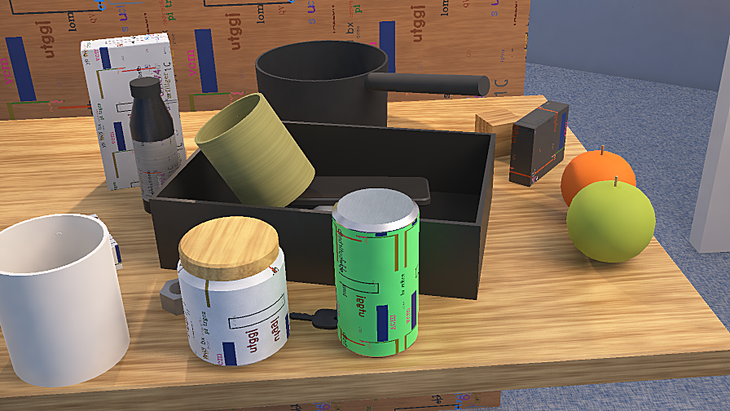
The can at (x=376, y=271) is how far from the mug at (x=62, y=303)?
approx. 23.1 cm

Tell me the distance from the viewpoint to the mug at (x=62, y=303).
approx. 57.1 cm

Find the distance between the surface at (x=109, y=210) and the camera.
approx. 85.4 cm

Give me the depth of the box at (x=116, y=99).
approx. 85.1 cm

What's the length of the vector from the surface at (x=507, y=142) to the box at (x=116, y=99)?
approx. 45.4 cm

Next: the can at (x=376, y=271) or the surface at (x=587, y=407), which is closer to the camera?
the can at (x=376, y=271)

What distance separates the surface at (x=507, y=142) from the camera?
approx. 94.7 cm

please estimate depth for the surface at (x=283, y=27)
approx. 121.0 cm

